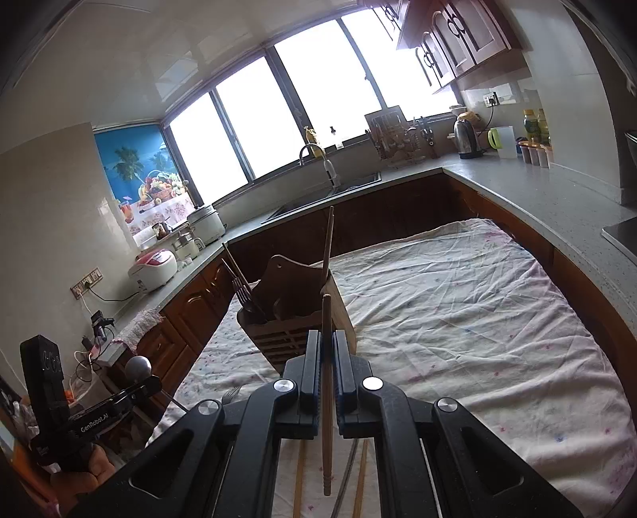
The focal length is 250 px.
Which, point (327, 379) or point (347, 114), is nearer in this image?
point (327, 379)

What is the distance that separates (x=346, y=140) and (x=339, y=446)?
193.4 centimetres

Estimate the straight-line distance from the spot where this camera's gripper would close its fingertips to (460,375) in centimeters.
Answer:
24.4

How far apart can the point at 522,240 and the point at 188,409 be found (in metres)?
0.878

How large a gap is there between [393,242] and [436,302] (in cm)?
27.1

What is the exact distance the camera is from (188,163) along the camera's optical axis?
2.110 m

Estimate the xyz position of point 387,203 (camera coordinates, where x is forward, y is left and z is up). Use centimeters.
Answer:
(127.4, -34.6, 38.0)

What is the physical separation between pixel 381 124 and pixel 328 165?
0.478m

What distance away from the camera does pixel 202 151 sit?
2.024m

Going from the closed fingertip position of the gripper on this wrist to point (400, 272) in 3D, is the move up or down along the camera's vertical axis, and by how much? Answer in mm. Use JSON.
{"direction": "up", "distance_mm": 38}

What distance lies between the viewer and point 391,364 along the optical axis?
1.102ft

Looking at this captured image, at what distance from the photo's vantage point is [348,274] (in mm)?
617

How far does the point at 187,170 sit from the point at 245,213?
2.898 ft

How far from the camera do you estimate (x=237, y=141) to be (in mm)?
1938

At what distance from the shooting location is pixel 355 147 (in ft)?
5.377

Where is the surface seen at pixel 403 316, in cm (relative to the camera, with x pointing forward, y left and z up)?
(41.4, -14.2, -7.5)

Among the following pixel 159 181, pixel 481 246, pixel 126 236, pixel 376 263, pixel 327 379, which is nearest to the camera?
pixel 327 379

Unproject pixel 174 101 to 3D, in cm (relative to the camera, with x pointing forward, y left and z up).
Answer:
(166.8, 150.2, 174.0)

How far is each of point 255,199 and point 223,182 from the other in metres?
0.484

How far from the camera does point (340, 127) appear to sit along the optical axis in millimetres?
1729

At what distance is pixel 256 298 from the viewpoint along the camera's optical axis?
40.0cm

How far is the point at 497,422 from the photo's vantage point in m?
0.184

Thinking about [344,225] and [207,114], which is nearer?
[344,225]

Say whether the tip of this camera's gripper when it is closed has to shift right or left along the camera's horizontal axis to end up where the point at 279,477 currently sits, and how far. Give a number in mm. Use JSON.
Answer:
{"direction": "left", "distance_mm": 58}

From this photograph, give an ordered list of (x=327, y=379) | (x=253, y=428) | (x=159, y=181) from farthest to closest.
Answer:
(x=159, y=181)
(x=327, y=379)
(x=253, y=428)

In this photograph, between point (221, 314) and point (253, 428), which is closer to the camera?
point (253, 428)

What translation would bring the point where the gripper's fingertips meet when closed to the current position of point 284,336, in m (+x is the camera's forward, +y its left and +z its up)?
(0.225, 0.060, -0.058)
